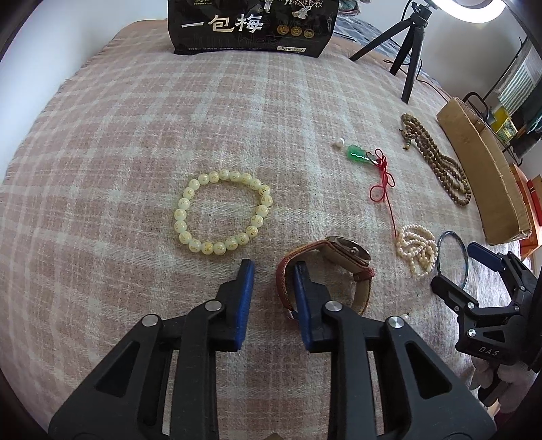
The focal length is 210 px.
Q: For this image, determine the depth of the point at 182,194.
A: ~12.7 centimetres
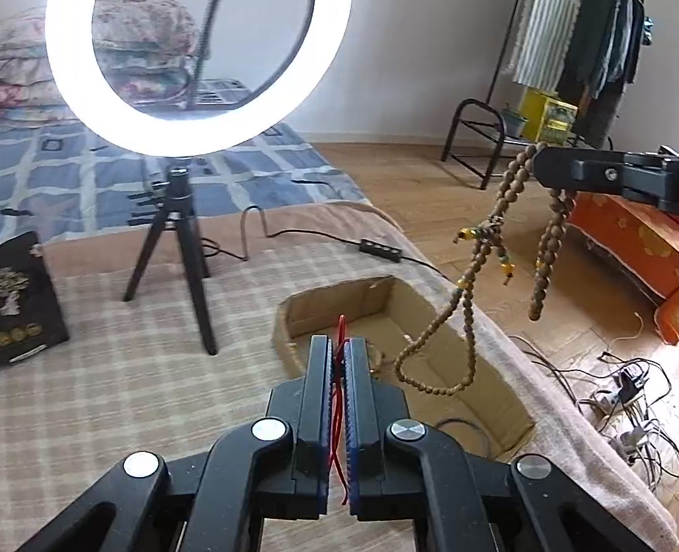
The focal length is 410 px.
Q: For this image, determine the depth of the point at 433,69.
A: ~192.1 centimetres
